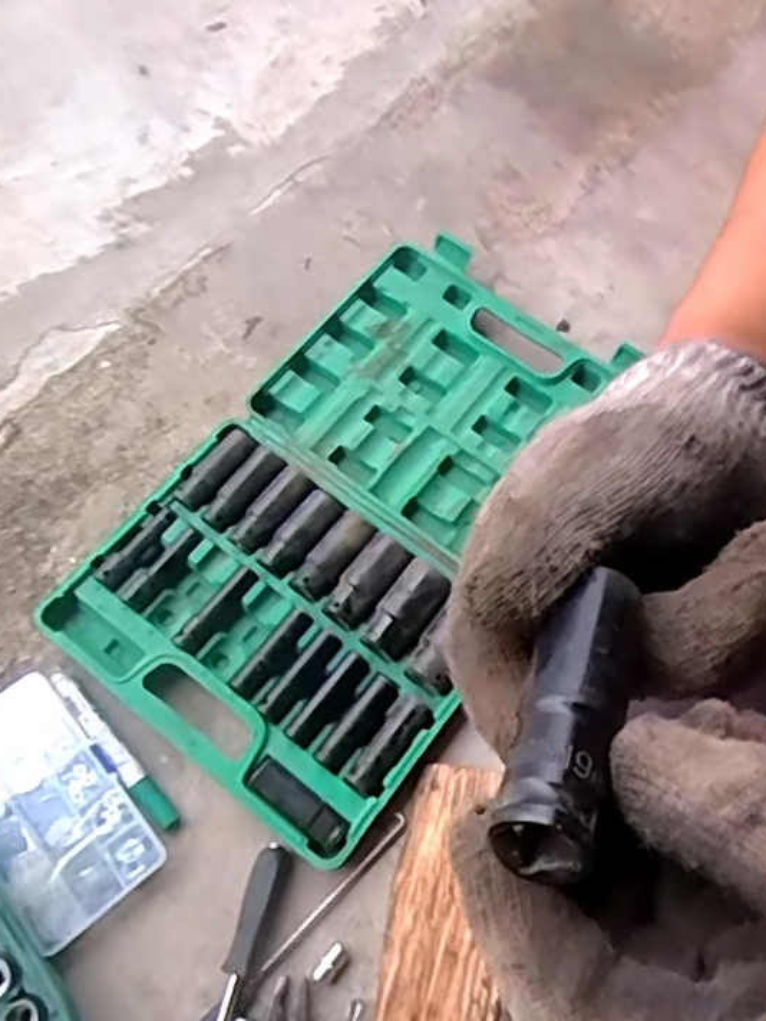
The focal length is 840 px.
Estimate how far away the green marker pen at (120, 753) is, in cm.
61.9
